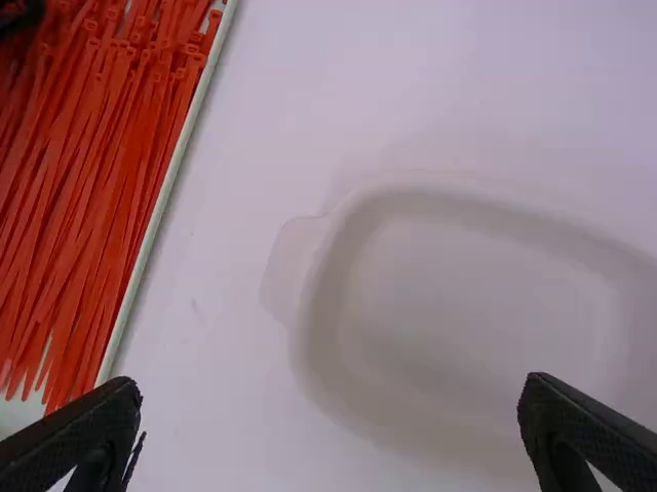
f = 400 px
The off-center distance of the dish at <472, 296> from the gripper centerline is 0.08 metres right.
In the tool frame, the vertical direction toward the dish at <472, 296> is down.
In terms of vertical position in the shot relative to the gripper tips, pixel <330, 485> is further down.
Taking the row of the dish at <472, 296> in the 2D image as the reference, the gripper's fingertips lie below it.
